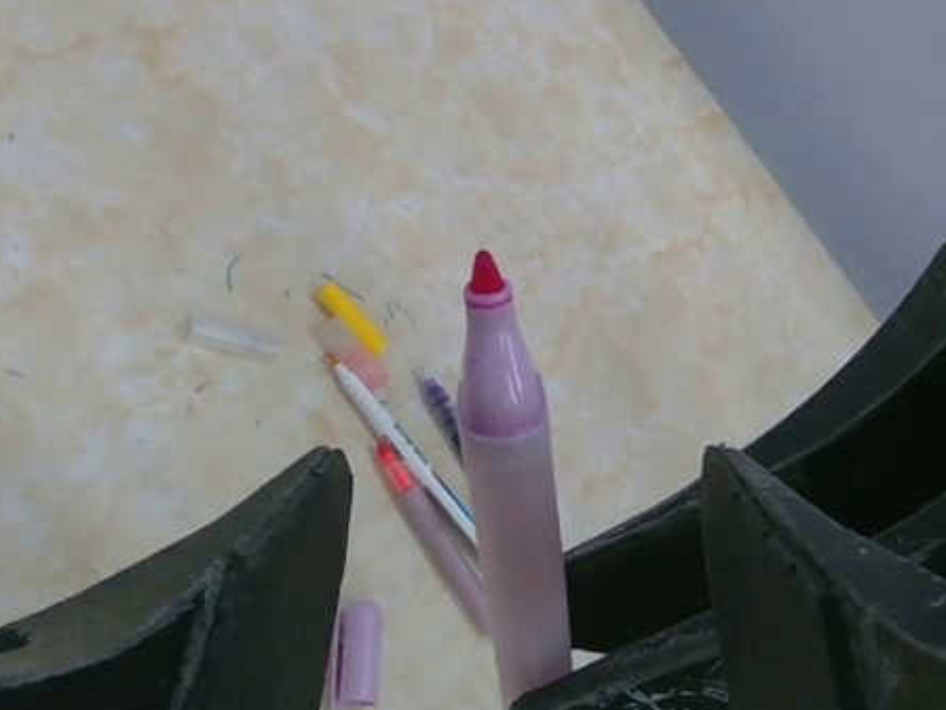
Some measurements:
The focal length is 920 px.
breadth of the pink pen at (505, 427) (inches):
0.5
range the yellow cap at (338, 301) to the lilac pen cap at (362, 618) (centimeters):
14.8
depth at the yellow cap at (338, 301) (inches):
17.3
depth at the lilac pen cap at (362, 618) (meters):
0.385
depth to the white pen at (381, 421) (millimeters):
425
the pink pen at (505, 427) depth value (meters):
0.138
